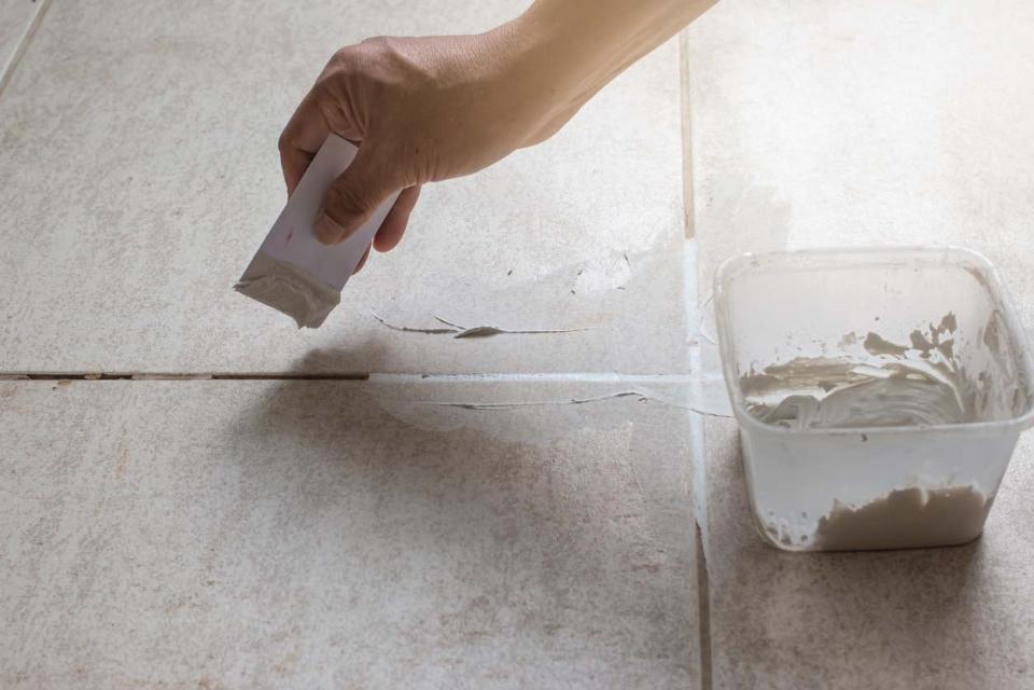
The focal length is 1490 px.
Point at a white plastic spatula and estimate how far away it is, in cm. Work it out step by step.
Pixel: (303, 254)
Endpoints: (283, 313), (348, 142)
Size in pixels = √((348 − 283)² + (313 − 142)²) = 183 px
True size ≈ 8.5 cm
Distance = focal length × true size ÷ size in pixels = 1490 × 8.5 ÷ 183 = 69.2 cm
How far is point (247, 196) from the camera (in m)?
0.838
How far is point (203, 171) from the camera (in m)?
0.855
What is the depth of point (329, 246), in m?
0.697
